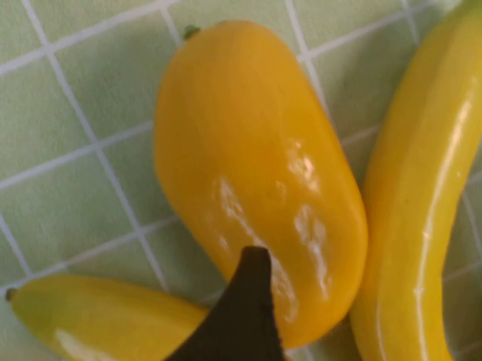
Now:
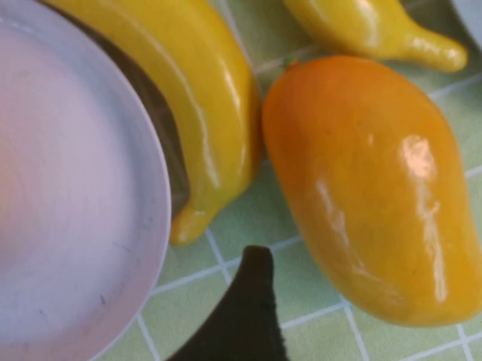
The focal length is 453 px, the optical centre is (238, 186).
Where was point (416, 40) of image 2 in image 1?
out of view
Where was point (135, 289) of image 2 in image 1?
out of view
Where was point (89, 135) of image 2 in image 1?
out of view
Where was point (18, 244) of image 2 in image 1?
out of view
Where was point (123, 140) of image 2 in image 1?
out of view
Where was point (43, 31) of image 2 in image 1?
out of view
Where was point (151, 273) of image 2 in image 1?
out of view
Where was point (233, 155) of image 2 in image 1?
out of view
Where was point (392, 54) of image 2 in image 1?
out of view
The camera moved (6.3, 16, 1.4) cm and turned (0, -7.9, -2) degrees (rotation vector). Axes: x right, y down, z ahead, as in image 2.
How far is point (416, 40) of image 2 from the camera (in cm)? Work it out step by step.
Match in image 1: out of view, so can't triangulate
Depth ≈ 18.0 cm
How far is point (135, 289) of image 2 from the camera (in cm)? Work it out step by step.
Match in image 1: out of view, so can't triangulate
Depth ≈ 20.7 cm
